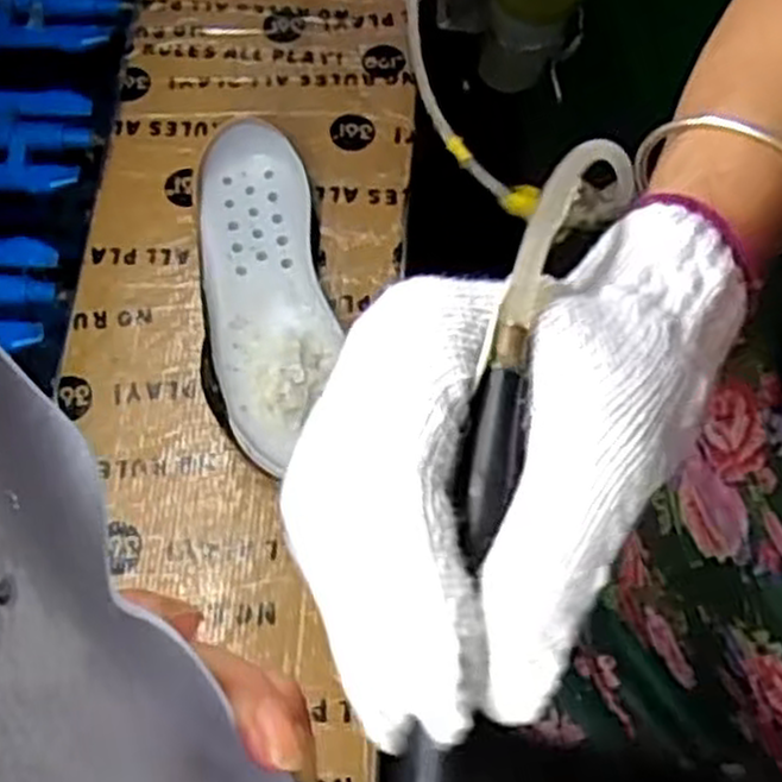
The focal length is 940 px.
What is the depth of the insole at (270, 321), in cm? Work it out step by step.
Opposite edges: (220, 128), (292, 452)
True size ≈ 22.7 cm
Size in pixels = √((292 - 220)² + (452 - 128)²) = 332 px
Depth = focal length · true size / size in pixels = 940 · 22.7 / 332 = 64.3 cm
